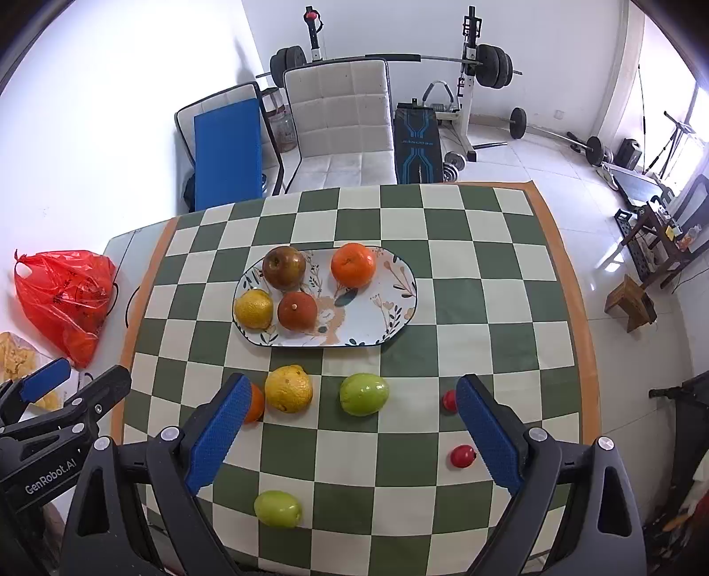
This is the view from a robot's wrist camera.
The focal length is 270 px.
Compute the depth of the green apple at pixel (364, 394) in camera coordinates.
~29.4cm

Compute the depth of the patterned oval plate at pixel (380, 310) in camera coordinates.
~37.7cm

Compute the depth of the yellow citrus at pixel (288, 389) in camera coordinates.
~29.5cm

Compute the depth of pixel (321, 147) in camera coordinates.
~99.6cm

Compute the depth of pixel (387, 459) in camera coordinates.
~29.8cm

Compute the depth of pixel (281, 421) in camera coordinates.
~33.2cm

